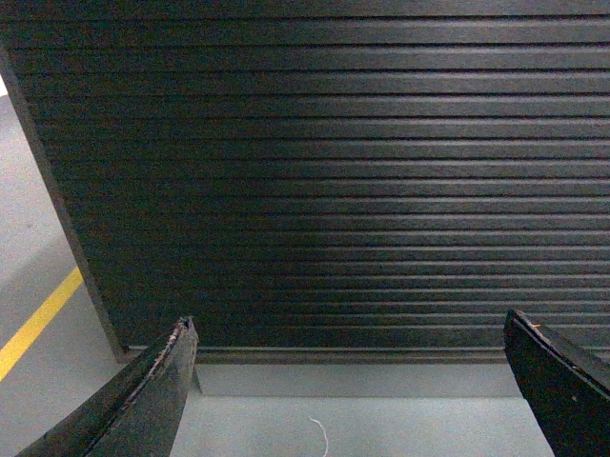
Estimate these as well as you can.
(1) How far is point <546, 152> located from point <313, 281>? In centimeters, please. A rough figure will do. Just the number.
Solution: 32
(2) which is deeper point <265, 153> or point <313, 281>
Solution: point <313, 281>
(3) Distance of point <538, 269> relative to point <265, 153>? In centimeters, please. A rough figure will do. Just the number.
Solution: 39
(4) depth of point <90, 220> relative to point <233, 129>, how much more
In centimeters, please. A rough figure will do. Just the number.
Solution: 6
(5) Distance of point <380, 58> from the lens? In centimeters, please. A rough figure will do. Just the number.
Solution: 37
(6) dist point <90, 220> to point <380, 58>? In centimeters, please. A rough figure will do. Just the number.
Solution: 39
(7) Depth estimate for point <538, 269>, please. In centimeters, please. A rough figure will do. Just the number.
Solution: 51
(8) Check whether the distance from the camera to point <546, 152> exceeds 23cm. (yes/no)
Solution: Yes.
